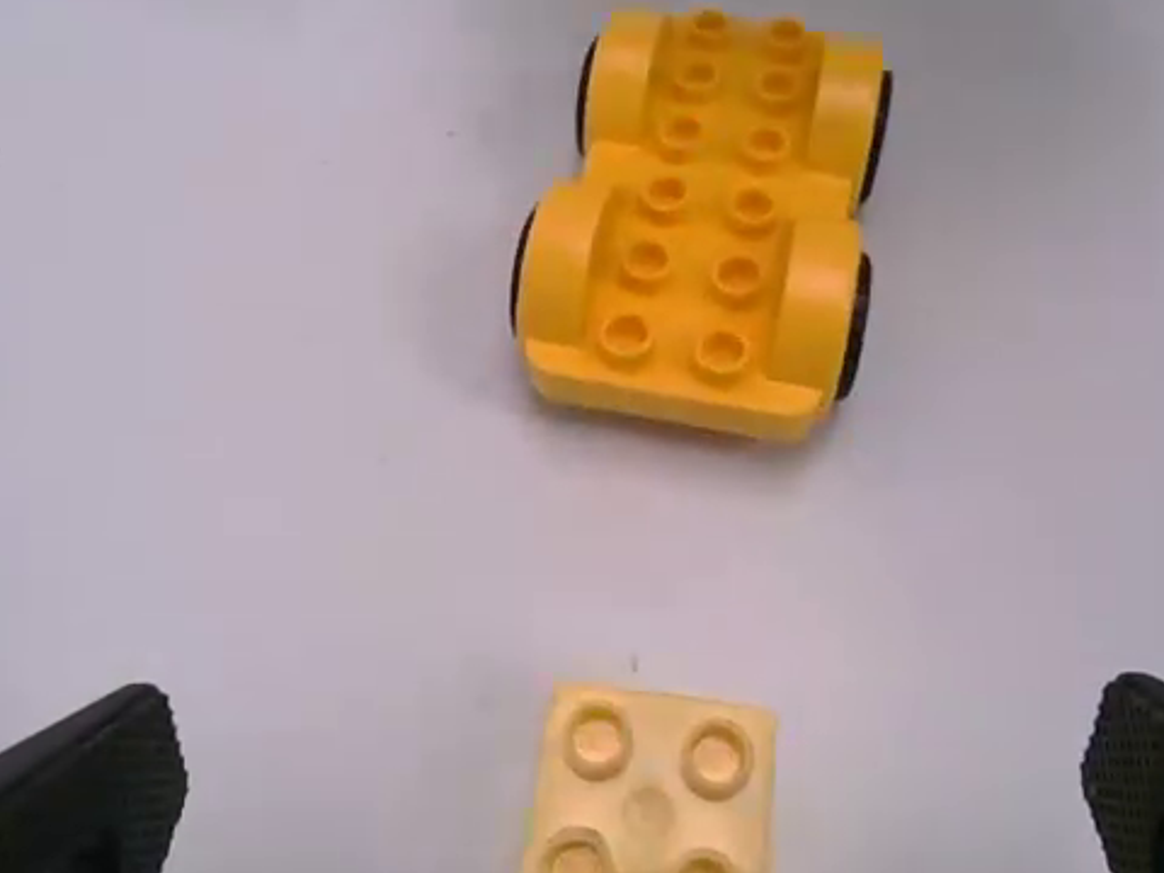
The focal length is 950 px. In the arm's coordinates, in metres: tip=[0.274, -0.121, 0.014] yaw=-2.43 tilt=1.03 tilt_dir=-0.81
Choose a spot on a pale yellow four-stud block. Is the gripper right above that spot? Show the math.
Pale yellow four-stud block: at (646, 830)
Where the gripper would land: (658, 795)
Offset right in the image ≈ -0.002 m
Offset up in the image ≈ -0.004 m
Image right, in the arm's axes = (cos(yaw), sin(yaw)) = (cos(-2.43), sin(-2.43)) = (-0.757, -0.653)
Image up, in the arm's axes = (-sin(yaw), cos(yaw)) = (0.653, -0.757)
Move = offset right × image right + offset up × image up = -0.002 × (-0.757, -0.653) + (-0.004) × (0.653, -0.757) = (-0.001, 0.004) m
Target = tip + move = (0.274, -0.121) + (-0.001, 0.004) = (0.273, -0.117) m
Length of the move = √((-0.001)² + 0.004²) = 0.004 m
Lined up (within 0.02 m)? 0.004 < 0.02, so yes
